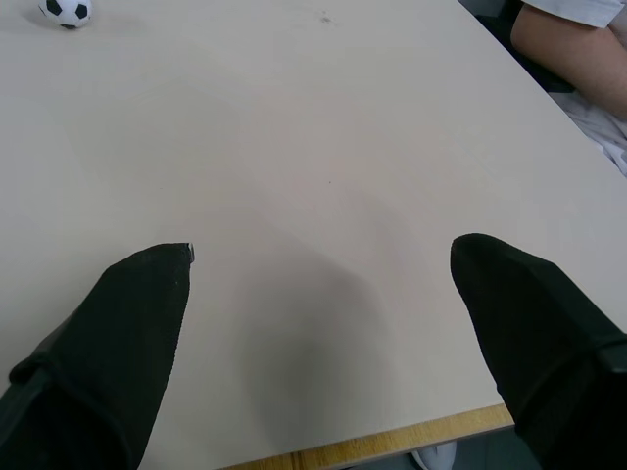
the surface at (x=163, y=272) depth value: 0.082 meters
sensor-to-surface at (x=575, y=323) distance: 0.060 meters
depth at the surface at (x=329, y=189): 0.158 meters
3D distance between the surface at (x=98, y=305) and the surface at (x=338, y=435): 0.072 meters
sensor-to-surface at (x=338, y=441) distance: 0.103 meters
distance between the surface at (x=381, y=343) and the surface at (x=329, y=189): 0.066 meters
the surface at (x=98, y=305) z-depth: 0.063 meters
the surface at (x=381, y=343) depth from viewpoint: 0.118 meters
